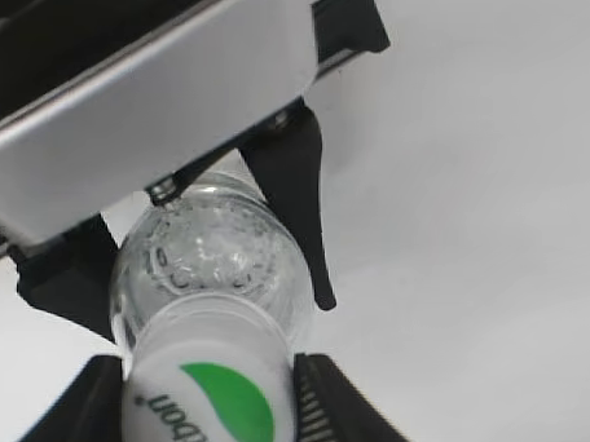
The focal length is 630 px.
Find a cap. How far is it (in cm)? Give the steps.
Position in the image: (208, 388)
Edge pixels: (123, 398), (293, 398)
Apparent size = 293 - 123 = 170 px
Real size ~ 2.9 cm
Depth = focal length * real size / apparent size = 630 * 2.9 / 170 = 10.7 cm
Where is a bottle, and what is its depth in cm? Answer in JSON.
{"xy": [211, 300], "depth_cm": 12.4}
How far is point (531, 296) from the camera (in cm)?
28.7
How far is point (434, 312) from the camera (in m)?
0.29
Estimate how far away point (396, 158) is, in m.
0.28
